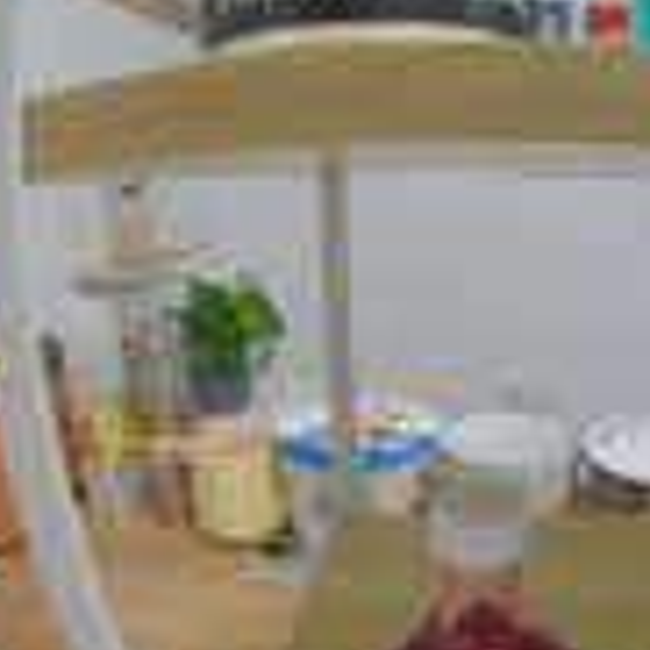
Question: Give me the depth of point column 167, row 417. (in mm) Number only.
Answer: 576

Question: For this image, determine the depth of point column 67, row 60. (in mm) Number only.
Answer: 1141

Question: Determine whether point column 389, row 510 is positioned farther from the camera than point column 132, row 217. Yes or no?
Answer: no

